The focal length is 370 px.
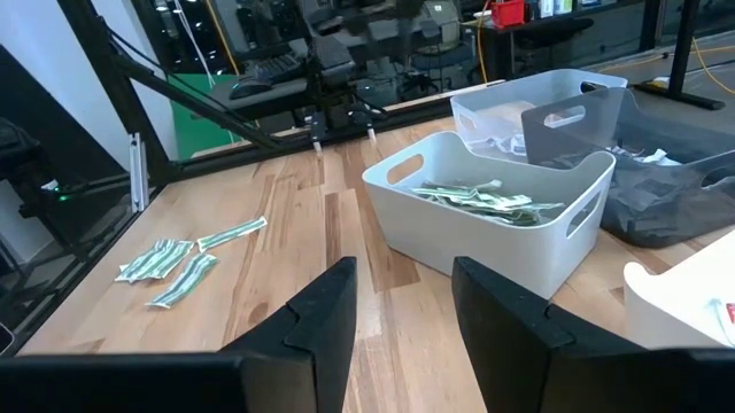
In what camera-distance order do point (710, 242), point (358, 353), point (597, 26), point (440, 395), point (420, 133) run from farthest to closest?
point (597, 26) > point (420, 133) > point (710, 242) > point (358, 353) > point (440, 395)

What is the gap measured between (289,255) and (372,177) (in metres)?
0.139

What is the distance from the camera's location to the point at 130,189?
73.1 centimetres

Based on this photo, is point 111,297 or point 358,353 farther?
point 111,297

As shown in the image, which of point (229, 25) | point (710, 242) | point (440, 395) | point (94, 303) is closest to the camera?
point (440, 395)

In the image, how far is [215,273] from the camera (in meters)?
0.427

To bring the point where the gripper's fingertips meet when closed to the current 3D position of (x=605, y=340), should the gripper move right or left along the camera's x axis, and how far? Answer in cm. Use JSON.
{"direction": "right", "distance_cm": 2.7}

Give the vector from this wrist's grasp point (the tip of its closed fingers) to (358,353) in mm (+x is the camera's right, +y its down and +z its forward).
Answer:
(-22, 95, 178)

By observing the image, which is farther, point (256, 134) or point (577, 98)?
point (256, 134)

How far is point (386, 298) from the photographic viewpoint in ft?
1.095

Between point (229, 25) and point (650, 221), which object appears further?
point (229, 25)

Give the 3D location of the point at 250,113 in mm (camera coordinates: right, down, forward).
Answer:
(-354, -272, 1070)

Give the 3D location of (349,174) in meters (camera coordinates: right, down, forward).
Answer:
(-0.039, -0.052, 0.601)

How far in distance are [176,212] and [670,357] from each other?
67.4 cm

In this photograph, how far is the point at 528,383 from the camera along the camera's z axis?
65 millimetres

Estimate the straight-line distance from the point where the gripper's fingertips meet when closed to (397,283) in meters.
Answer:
0.246

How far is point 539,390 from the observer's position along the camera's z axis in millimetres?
62

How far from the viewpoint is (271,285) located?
1.273 feet

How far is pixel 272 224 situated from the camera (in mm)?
508

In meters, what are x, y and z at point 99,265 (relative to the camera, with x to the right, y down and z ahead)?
(-0.375, 0.080, 0.503)

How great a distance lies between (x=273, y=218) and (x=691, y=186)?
1.504 feet

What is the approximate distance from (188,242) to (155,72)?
1.190 feet

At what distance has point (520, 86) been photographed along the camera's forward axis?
0.589 m

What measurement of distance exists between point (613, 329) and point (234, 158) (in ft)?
2.267

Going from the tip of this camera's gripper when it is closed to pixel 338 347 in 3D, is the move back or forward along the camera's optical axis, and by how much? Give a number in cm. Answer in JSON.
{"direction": "back", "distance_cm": 3.2}

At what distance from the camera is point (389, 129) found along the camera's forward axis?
29.70 inches

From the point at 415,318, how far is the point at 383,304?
0.112ft
